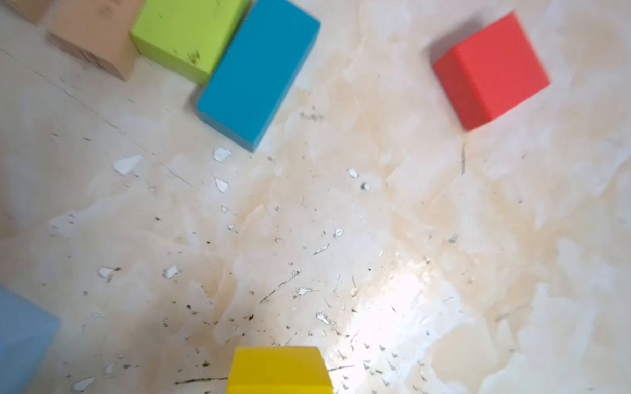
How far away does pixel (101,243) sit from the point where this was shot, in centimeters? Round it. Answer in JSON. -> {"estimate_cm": 12}
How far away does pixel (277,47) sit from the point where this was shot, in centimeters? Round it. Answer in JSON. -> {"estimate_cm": 13}
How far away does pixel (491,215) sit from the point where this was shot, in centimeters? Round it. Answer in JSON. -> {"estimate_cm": 15}
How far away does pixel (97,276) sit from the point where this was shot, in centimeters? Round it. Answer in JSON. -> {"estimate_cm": 12}
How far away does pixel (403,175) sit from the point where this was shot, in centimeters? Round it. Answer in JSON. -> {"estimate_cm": 15}
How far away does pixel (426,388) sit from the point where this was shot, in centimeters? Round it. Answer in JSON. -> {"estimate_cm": 14}
